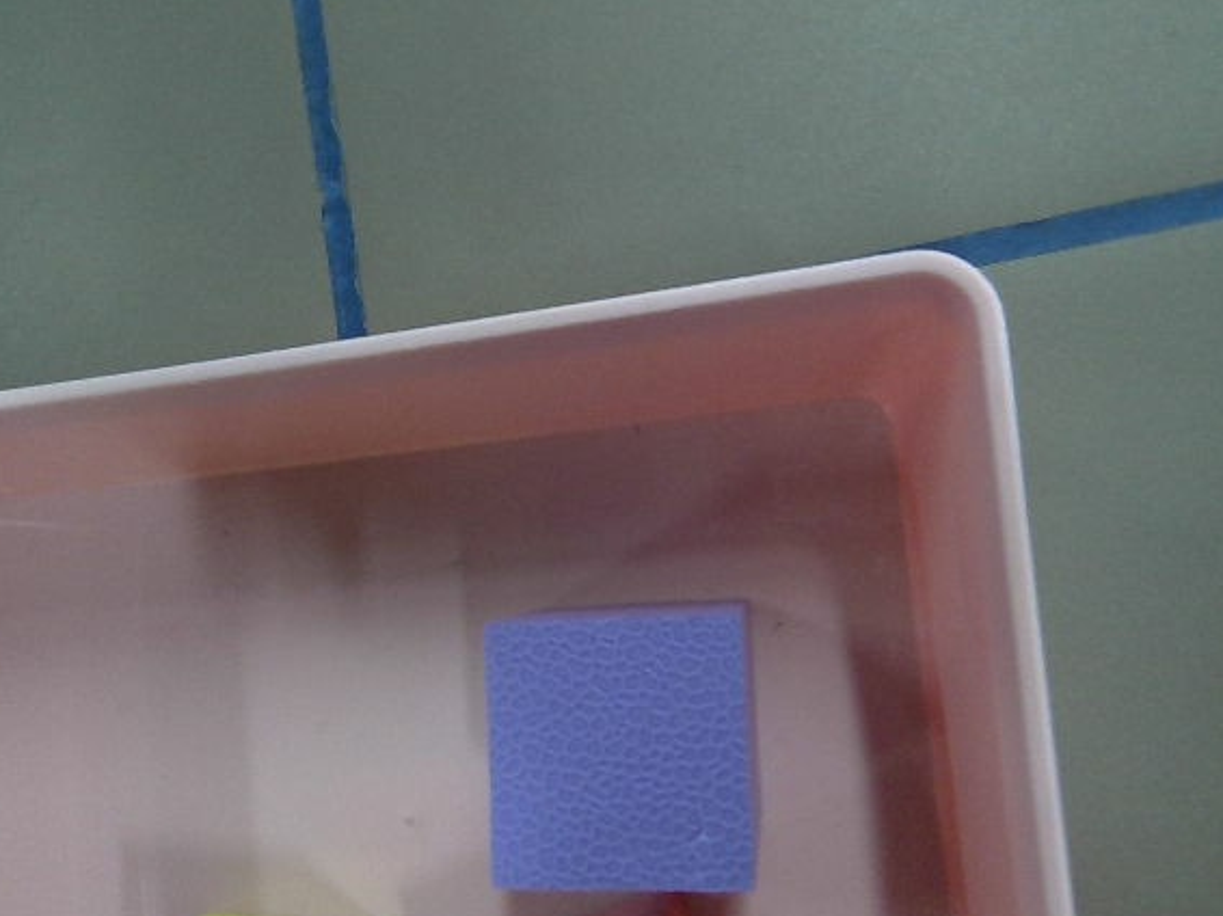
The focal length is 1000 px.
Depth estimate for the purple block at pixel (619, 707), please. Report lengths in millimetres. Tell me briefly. The purple block at pixel (619, 707) sits about 229 mm away.
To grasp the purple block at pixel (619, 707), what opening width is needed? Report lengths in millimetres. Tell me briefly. About 60 mm across.
